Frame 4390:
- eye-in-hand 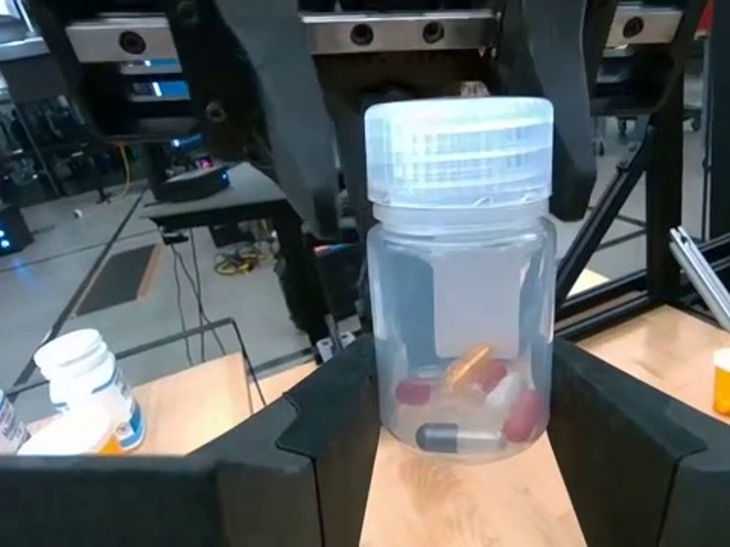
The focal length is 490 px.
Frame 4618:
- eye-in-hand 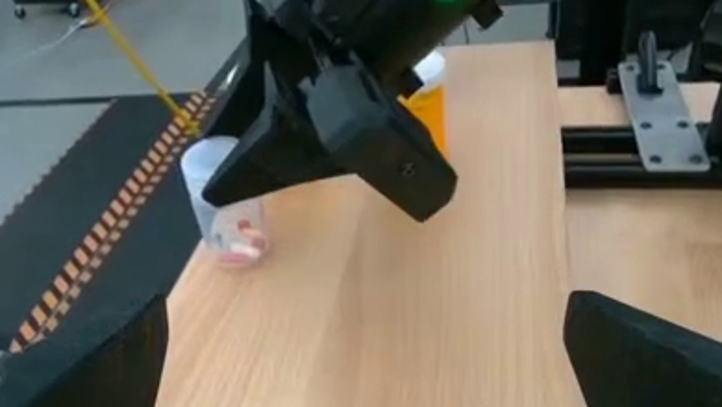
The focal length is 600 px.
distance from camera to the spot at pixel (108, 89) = 282 cm.
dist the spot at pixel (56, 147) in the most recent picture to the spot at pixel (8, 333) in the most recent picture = 107 cm.
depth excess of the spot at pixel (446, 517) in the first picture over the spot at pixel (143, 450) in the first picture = 6 cm.
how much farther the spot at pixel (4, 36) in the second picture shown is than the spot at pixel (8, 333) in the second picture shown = 202 cm.
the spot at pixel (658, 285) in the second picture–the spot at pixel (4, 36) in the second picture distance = 422 cm.
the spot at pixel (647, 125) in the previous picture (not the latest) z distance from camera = 53 cm.
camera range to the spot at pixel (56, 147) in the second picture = 247 cm.
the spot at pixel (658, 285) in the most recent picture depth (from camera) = 46 cm.
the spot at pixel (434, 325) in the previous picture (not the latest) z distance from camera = 8 cm.
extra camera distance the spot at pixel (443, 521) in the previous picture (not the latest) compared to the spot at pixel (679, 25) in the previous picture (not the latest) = 27 cm.
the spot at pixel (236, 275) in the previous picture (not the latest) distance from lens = 350 cm.
